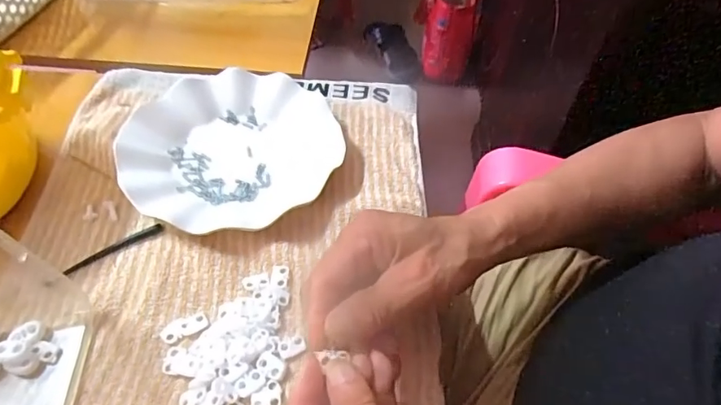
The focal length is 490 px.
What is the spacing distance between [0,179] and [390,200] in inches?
11.33

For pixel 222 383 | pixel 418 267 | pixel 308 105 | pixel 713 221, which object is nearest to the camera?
pixel 418 267

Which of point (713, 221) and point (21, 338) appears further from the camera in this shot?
point (713, 221)

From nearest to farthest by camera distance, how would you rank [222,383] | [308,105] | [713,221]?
[222,383] → [713,221] → [308,105]

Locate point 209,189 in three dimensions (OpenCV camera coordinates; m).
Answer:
(-0.126, -0.011, 0.407)

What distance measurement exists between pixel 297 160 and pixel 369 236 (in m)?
0.16

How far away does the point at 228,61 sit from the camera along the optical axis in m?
0.53

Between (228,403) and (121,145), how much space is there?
0.765ft

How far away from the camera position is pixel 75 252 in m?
0.36

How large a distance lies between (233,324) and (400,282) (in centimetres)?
12.9

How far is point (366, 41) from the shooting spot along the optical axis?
1.32 metres

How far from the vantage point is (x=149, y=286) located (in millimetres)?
353

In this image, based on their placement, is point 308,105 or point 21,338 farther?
point 308,105

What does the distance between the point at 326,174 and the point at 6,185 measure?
0.769ft

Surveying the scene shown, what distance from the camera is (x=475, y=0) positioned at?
1174mm

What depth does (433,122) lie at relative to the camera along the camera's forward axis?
131.5 cm

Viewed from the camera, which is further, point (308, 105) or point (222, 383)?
point (308, 105)

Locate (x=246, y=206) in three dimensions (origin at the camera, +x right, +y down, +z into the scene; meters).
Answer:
(-0.092, 0.004, 0.395)

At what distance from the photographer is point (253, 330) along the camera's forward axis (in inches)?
12.99

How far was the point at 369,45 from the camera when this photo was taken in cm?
132.1

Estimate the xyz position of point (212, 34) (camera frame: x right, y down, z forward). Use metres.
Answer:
(-0.171, -0.195, 0.564)

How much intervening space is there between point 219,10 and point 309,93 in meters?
0.21

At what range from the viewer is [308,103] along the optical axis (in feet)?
1.50
